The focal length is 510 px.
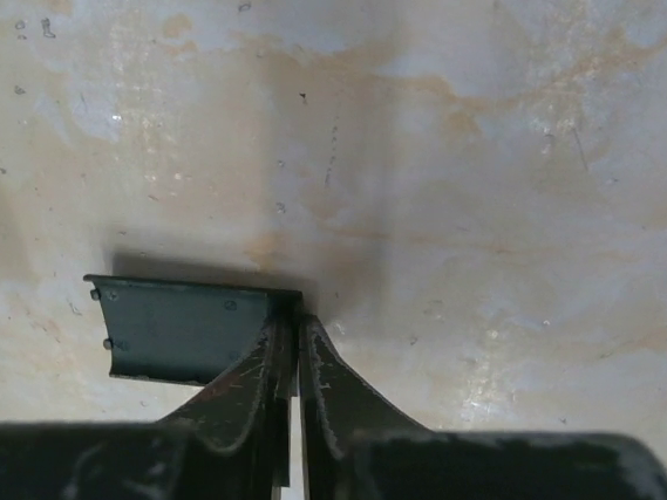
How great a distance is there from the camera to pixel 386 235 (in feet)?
0.425

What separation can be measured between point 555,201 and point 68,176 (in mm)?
123

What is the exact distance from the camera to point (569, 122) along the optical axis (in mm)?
109

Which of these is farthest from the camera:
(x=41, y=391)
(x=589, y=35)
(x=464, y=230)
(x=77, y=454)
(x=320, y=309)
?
(x=41, y=391)

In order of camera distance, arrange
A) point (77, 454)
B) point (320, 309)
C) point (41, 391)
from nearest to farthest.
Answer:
point (77, 454), point (320, 309), point (41, 391)

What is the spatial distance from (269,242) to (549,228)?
0.070 meters

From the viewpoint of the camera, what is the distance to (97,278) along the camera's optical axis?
0.471ft

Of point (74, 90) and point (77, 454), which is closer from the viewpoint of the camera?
point (77, 454)

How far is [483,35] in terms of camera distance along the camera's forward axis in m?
0.101

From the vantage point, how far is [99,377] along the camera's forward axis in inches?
7.05

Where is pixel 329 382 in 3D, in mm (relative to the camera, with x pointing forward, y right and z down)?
(92, -1, 24)

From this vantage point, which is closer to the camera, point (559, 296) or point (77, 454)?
point (77, 454)

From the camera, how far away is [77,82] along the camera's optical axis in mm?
117

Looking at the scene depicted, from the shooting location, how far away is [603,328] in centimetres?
13.7

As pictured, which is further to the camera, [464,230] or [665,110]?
[464,230]

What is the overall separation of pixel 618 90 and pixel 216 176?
0.090 m

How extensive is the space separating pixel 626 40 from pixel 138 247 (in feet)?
0.413

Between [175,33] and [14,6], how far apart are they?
0.038 metres

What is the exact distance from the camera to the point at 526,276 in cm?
13.1

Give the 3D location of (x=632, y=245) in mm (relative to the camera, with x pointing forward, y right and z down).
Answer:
(122, 70, -1)

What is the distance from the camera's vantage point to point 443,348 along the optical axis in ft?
0.487

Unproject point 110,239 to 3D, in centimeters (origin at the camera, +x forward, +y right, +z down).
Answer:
(14.2, -6.4, -0.3)
